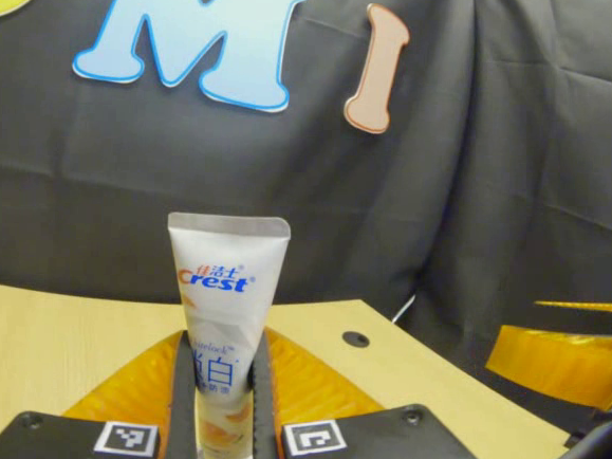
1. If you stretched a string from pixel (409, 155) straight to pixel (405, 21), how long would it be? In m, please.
0.438 meters
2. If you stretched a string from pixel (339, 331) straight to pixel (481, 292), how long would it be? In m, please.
0.538 meters
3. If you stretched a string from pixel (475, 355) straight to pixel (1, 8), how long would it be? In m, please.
1.493 meters
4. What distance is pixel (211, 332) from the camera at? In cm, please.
11.0 centimeters
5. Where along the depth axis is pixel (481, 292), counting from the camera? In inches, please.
35.5 inches
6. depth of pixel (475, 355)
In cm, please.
88.1 centimeters
